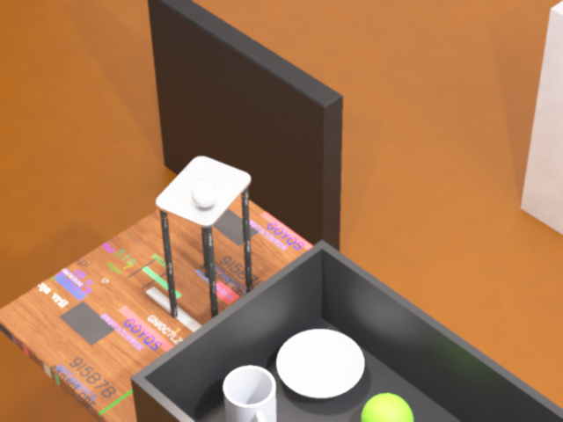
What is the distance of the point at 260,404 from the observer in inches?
79.20

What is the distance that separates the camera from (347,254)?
3.331m

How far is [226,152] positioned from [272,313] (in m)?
1.195

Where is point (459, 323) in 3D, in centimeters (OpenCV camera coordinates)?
(42.0, 26.4, 316.4)

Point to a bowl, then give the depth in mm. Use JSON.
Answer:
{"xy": [320, 363], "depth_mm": 2186}

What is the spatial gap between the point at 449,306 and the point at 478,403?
1.170 m

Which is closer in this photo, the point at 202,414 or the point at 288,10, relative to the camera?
the point at 202,414

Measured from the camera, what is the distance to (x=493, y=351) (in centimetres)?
310.1

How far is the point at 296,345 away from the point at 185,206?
12.01 inches

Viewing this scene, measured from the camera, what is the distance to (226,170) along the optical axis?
7.005 feet

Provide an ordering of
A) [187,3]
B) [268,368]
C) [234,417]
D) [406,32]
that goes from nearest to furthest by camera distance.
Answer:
[234,417]
[268,368]
[187,3]
[406,32]

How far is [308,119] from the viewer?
294.1 centimetres

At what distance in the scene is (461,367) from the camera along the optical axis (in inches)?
79.65

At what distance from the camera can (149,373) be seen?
6.459ft

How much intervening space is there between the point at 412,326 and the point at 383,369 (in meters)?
0.143

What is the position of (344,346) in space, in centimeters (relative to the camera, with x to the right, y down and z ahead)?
(10.2, 22.1, 218.4)

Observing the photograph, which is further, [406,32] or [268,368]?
[406,32]

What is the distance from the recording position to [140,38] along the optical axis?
3.983 meters
